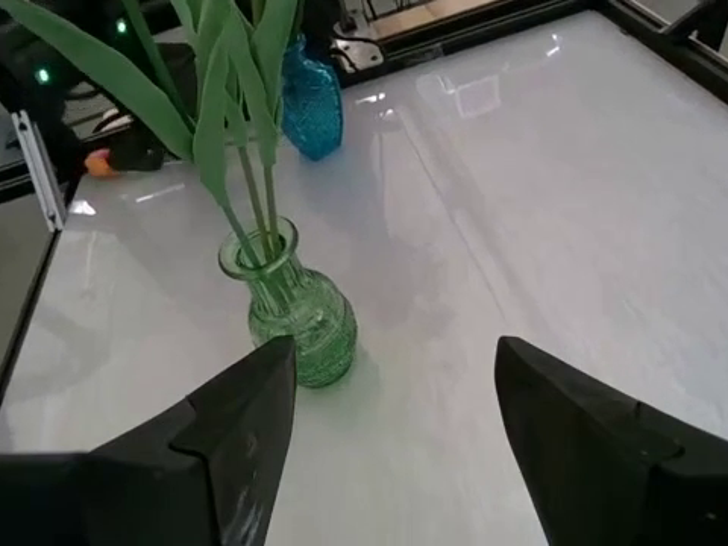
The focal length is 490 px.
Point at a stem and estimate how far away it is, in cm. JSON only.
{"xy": [266, 244], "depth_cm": 29.5}
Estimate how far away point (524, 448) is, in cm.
9.2
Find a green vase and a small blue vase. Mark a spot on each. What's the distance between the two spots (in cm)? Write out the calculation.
Green vase: at (301, 308), depth ≈ 32.3 cm
Small blue vase: at (310, 82), depth ≈ 50.6 cm
Gap in the image plane ≈ 22.2 cm
Depth gap = 50.6 - 32.3 = 18.3 cm
Distance = √(gap in the image plane² + depth gap²) = √(22.2² + 18.3²) = 28.8 cm
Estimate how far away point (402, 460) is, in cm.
32.5
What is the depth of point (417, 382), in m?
0.358
